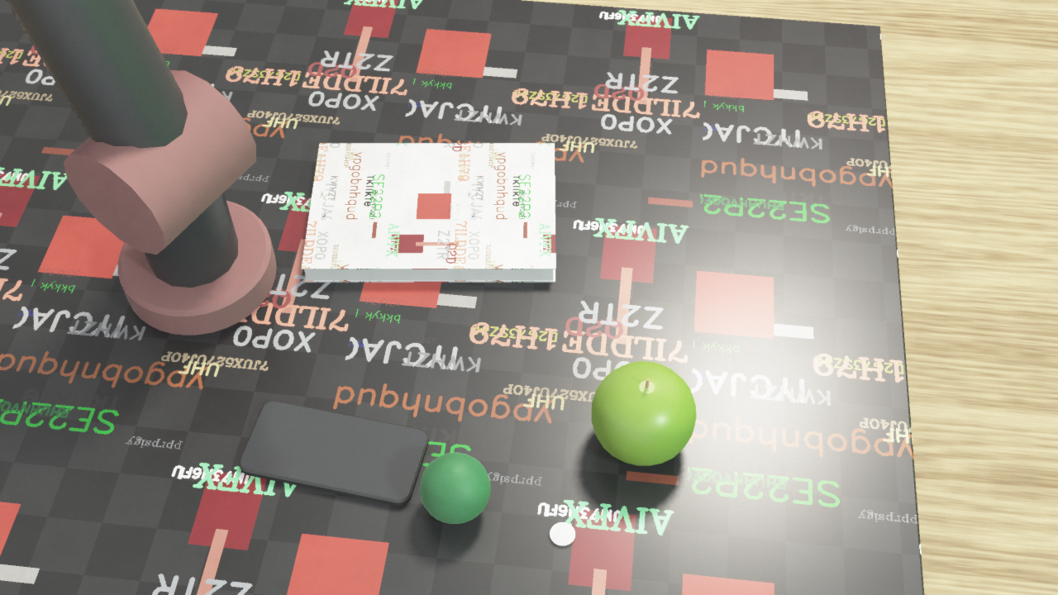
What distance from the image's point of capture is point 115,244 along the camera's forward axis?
3.774 ft

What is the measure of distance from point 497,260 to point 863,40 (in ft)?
1.60

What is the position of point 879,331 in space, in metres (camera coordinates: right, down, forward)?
(0.303, 0.030, 1.087)

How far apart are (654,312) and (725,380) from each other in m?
0.09

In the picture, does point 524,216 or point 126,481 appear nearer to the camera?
point 126,481

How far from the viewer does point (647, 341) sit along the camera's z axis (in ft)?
3.55

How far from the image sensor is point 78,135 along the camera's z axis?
123.5 centimetres

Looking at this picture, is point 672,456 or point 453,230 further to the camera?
point 453,230

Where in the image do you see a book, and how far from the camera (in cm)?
(432, 213), 114.5 cm

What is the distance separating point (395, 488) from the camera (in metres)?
0.99

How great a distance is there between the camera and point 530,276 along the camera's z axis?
3.665ft

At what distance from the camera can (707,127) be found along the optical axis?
4.056 feet

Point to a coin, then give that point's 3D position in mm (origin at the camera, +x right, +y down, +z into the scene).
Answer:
[562,534], at (26, 182, 970)

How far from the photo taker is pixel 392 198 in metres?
1.16

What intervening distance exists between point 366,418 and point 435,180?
0.26 metres

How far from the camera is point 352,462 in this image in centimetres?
100.2

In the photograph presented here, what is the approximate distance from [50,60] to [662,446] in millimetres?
531

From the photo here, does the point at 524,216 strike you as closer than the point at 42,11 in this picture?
No

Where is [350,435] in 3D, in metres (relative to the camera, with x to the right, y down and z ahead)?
(-0.145, 0.112, 1.017)
